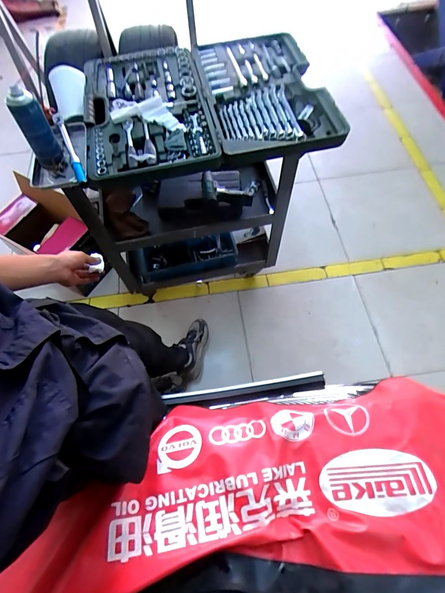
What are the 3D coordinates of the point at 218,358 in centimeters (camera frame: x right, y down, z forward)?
(-1.9, 31.0, 154.4)

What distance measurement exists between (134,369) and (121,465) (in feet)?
0.458

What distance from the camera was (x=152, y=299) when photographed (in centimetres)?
158.0

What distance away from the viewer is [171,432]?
0.573 metres

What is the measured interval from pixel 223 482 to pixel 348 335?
1146 mm

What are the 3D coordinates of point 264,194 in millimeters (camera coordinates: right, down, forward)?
(173, -420, 1269)

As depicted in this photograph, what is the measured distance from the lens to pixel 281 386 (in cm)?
84.9

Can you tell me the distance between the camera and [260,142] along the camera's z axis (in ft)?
2.682

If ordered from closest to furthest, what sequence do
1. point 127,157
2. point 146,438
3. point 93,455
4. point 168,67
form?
1. point 93,455
2. point 146,438
3. point 127,157
4. point 168,67

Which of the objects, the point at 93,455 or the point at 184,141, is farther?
the point at 184,141

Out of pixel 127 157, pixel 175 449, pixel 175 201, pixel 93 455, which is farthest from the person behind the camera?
pixel 175 201

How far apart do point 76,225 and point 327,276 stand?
125.4 cm

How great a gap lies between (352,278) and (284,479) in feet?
4.268

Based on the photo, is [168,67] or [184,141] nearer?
[184,141]

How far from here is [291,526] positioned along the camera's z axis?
1.541ft

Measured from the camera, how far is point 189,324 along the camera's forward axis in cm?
151.8

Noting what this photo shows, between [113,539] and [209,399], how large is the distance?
402mm

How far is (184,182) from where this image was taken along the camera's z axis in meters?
1.203

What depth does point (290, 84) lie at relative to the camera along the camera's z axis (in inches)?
38.32

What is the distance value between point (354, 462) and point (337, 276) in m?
1.235

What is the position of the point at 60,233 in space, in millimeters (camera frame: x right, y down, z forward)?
(-748, -293, 1425)

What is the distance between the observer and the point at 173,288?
1648 millimetres

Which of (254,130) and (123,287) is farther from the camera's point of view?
(123,287)
